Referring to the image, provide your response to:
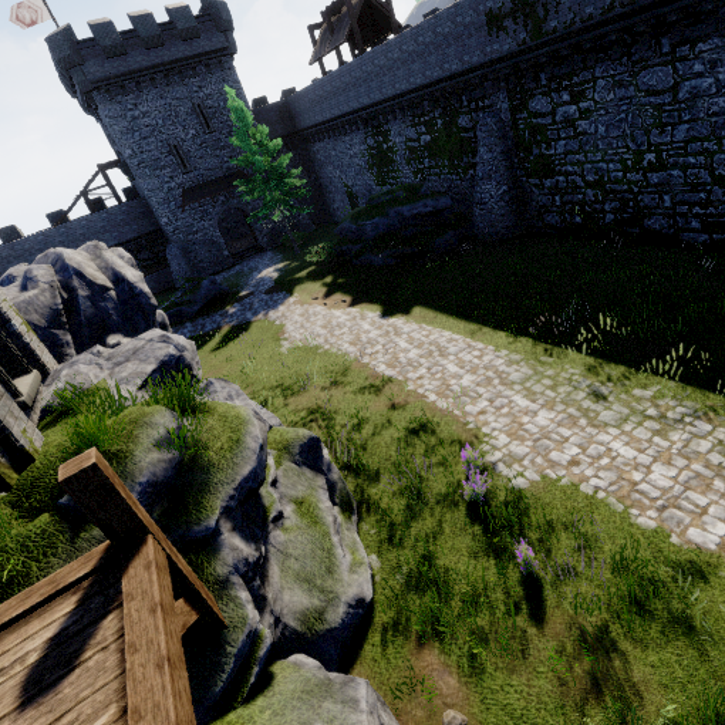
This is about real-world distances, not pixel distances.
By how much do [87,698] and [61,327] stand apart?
1050 centimetres

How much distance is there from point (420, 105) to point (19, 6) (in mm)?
30377

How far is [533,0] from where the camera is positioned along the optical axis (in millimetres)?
16170

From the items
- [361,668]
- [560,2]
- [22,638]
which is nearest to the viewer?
[22,638]

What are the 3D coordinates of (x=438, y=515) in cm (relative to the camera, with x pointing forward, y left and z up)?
(895, -153, -301)

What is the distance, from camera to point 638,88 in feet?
49.1

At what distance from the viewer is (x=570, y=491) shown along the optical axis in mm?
8395

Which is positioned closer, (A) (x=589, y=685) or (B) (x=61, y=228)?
(A) (x=589, y=685)

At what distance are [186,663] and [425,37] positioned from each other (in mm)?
25642

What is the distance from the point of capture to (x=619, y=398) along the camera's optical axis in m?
10.1

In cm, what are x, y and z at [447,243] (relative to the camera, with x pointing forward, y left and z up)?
(2317, -444, 616)

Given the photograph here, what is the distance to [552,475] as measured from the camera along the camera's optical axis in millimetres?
8842

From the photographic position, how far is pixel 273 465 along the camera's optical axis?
8.92m

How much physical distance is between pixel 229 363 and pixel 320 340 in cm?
383

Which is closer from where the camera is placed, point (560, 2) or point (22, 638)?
point (22, 638)

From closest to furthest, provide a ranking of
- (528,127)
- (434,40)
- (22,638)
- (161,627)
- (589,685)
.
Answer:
(161,627) < (22,638) < (589,685) < (528,127) < (434,40)

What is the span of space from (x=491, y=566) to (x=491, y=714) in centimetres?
213

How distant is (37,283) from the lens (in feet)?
40.2

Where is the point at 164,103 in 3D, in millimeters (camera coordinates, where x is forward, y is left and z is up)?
(33176, 14009, 18531)

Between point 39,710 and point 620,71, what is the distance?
68.2 ft

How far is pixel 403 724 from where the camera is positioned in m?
6.21

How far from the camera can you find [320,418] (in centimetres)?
1250

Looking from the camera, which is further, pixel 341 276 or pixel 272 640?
pixel 341 276
